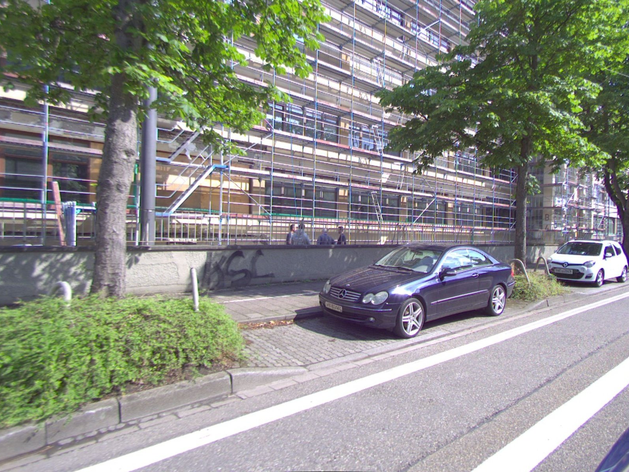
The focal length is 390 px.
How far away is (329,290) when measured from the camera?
20.0 ft

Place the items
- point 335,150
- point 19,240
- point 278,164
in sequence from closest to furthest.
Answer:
point 19,240 < point 278,164 < point 335,150

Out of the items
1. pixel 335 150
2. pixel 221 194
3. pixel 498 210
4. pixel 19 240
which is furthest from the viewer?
pixel 498 210

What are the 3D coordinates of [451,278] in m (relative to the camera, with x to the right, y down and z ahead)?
(2.39, 0.71, 6.70)

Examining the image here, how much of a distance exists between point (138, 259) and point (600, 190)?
45.6 metres

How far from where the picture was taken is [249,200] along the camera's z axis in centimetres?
1973

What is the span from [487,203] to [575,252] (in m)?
20.9

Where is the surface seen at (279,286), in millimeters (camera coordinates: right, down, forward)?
(-841, 1182, 9575)

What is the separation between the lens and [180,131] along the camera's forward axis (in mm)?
7086

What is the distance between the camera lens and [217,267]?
9.11 m

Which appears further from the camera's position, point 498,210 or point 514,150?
point 498,210

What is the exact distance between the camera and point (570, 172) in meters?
36.7

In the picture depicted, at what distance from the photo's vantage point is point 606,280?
44.5 ft

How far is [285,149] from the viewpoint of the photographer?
20932 mm

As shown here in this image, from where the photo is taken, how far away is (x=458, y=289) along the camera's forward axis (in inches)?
266

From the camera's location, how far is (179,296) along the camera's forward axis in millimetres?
8147

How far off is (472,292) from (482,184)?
96.7 ft

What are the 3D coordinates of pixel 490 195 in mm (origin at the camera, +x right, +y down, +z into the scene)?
(15730, -3454, 34295)

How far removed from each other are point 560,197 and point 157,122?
39235 mm

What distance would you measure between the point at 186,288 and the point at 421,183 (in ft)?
73.6

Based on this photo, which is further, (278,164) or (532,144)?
(278,164)

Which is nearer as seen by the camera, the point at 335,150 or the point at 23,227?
the point at 23,227

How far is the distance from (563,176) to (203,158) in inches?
1369
